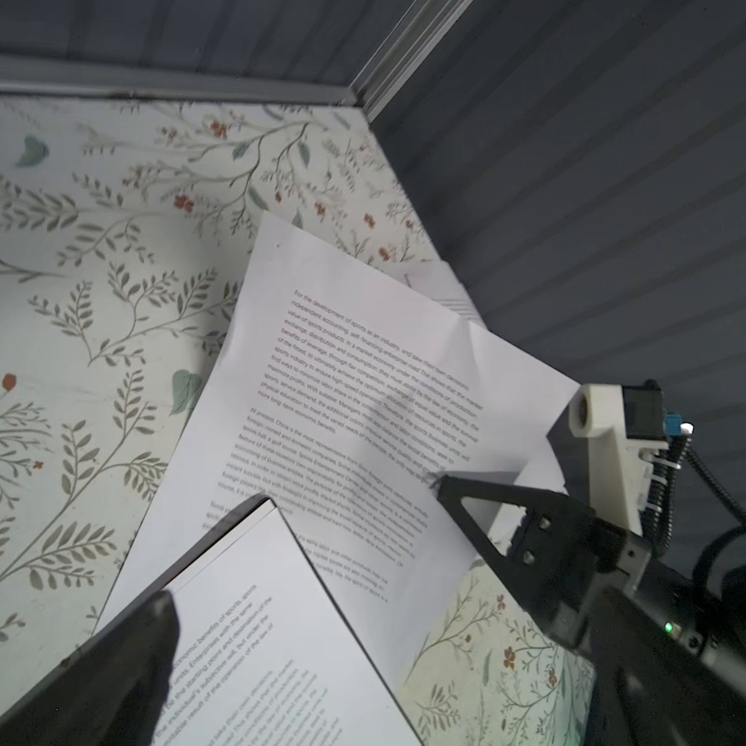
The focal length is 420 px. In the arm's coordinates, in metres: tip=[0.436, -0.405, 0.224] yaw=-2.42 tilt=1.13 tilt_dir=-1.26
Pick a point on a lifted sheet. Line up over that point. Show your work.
Lifted sheet: pixel (347, 400)
Spot straight below the gripper: (142, 622)
Offset right in the image ≈ 0.071 m
Offset up in the image ≈ 0.116 m
Image right, in the arm's axes = (cos(yaw), sin(yaw)) = (cos(-2.42), sin(-2.42)) = (-0.751, -0.661)
Image up, in the arm's axes = (-sin(yaw), cos(yaw)) = (0.661, -0.751)
Move = offset right × image right + offset up × image up = 0.071 × (-0.751, -0.661) + 0.116 × (0.661, -0.751) = (0.023, -0.134) m
New position = tip + move = (0.436, -0.405) + (0.023, -0.134) = (0.459, -0.539) m
Distance to move = √(0.023² + (-0.134)²) = 0.136 m
Lined up to begin with (within 0.02 m)? 0.136 ≥ 0.02, so no
